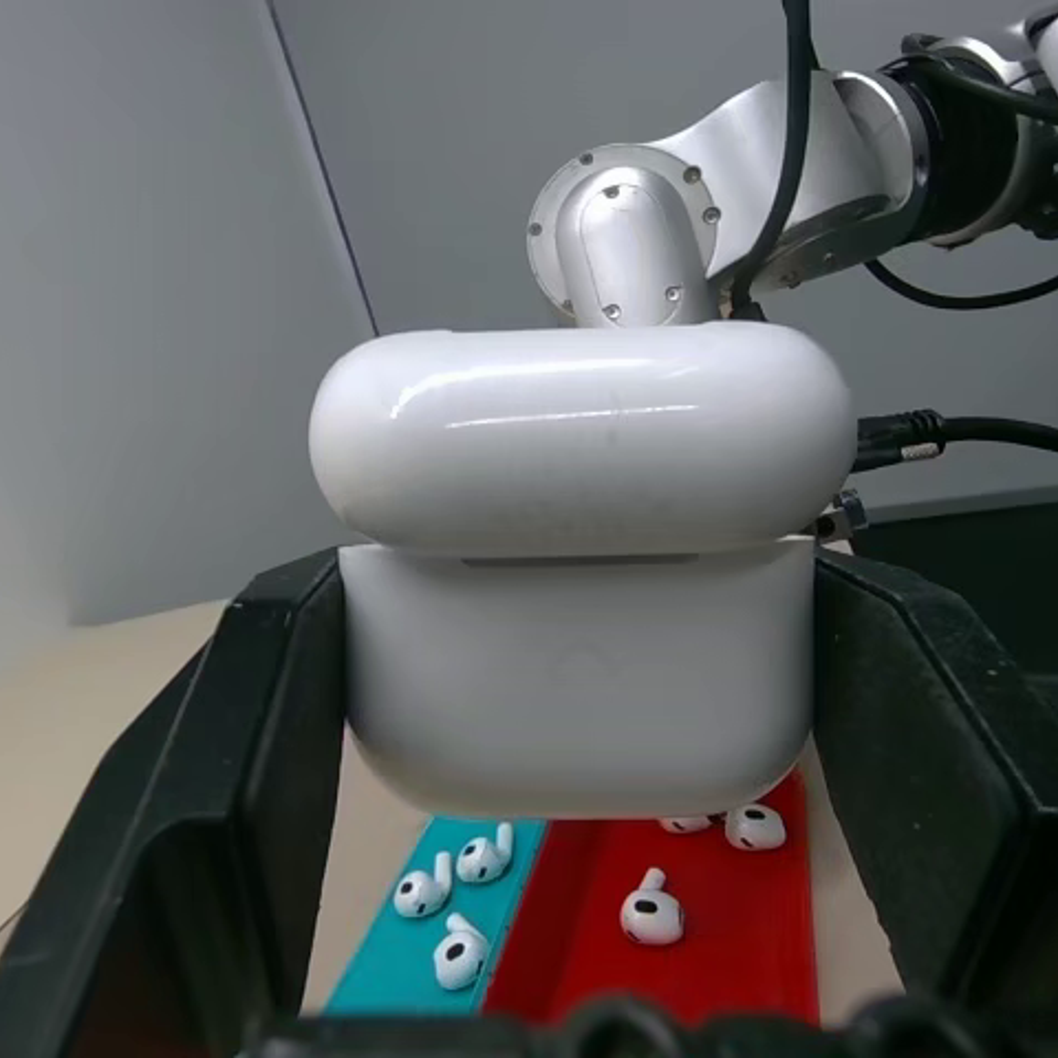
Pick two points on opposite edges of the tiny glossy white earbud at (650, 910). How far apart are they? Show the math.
Physical span ≈ 1.7 cm
Endpoints: (623, 924), (676, 898)
Span in the image = √((676 − 623)² + (924 − 898)²) = 59 px
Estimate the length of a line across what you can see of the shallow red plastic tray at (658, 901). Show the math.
Physical span ≈ 8.0 cm
Endpoints: (521, 904), (810, 899)
Span in the image = √((810 − 521)² + (904 − 899)²) = 289 px
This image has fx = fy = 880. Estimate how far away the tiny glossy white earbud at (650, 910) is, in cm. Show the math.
Distance from the camera = focal length × physical span / span in the image = 880 × 1.7 / 59 = 25.4 cm
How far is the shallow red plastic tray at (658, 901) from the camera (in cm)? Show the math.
Distance from the camera = focal length × physical span / span in the image = 880 × 8.0 / 289 = 24.4 cm
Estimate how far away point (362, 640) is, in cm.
9.1
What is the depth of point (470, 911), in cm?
28.3
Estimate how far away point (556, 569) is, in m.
0.086
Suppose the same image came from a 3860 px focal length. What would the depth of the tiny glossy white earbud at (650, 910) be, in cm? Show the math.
Distance from the camera = focal length × physical span / span in the image = 3860 × 1.7 / 59 = 111.2 cm
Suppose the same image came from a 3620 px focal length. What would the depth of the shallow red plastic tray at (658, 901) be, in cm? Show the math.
Distance from the camera = focal length × physical span / span in the image = 3620 × 8.0 / 289 = 100.2 cm
